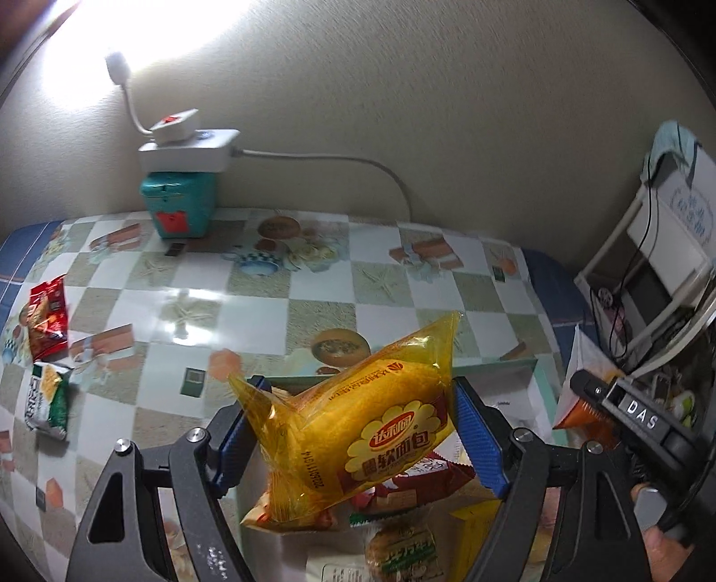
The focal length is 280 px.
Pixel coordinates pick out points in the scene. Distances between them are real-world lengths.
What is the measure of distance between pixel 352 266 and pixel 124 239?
0.319m

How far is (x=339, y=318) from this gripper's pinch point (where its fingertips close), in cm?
14.2

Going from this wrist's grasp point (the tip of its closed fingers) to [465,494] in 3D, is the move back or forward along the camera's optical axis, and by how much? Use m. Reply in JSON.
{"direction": "forward", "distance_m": 0.030}

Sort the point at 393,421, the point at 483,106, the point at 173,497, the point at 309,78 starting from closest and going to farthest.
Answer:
the point at 393,421, the point at 173,497, the point at 309,78, the point at 483,106

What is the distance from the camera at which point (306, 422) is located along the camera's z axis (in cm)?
8.8

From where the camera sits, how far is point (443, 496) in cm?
14.8

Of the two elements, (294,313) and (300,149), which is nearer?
(294,313)

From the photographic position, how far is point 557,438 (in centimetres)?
20.6

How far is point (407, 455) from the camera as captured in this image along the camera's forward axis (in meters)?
0.094

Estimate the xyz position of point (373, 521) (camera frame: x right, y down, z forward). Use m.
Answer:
(0.011, 0.139, 0.140)

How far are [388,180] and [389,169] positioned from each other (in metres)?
0.016

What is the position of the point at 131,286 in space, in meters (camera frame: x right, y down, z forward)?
(-0.253, -0.024, 0.232)

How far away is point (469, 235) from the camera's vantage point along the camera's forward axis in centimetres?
38.2

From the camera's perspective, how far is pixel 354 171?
12.66 inches

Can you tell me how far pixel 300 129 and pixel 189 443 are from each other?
1.059ft

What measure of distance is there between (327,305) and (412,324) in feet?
0.298

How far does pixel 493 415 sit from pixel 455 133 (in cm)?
34.0

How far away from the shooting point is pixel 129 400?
0.551 feet

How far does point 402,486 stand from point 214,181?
0.371 meters

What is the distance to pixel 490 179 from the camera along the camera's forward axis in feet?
1.110

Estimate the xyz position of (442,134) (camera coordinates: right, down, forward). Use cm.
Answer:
(10.9, -21.9, 28.5)

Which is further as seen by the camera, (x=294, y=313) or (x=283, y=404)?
(x=294, y=313)

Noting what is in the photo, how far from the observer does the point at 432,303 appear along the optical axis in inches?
12.07

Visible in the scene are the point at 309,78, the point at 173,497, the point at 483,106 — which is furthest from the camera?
the point at 483,106

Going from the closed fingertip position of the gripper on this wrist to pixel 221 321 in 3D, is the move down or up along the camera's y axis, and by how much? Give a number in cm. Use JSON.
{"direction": "up", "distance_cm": 2.2}

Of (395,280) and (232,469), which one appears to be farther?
(395,280)

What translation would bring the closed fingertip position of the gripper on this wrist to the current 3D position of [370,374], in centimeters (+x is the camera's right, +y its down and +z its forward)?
(0.5, -1.0, -3.0)
